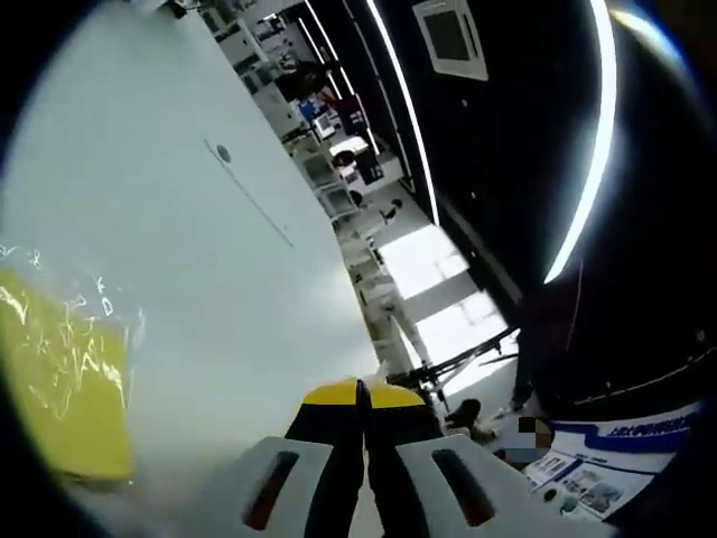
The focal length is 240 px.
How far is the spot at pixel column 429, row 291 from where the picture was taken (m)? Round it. About 5.2 m.
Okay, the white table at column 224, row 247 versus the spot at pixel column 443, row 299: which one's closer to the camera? The white table at column 224, row 247.
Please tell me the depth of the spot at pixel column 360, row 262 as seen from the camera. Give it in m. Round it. About 5.1 m.
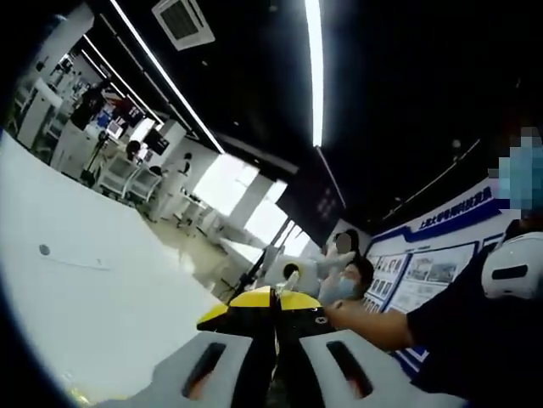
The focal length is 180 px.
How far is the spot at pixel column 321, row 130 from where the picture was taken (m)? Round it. About 2.1 m.
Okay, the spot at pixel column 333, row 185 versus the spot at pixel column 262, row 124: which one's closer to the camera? The spot at pixel column 333, row 185.
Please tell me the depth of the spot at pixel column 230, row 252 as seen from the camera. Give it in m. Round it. About 2.1 m.
